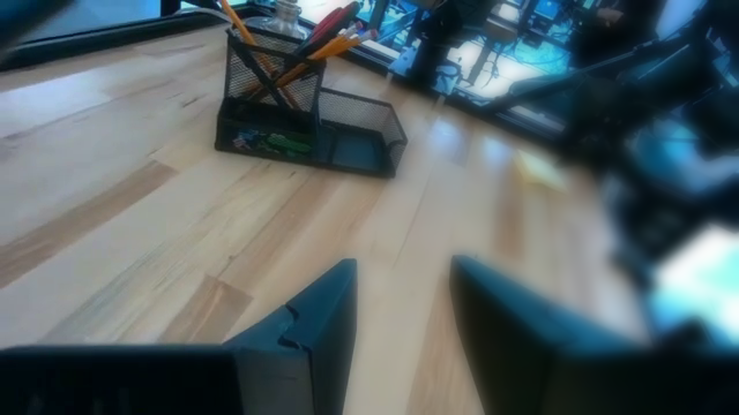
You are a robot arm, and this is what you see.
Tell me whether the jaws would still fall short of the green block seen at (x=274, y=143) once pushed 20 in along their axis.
no
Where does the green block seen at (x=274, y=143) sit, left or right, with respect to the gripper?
left
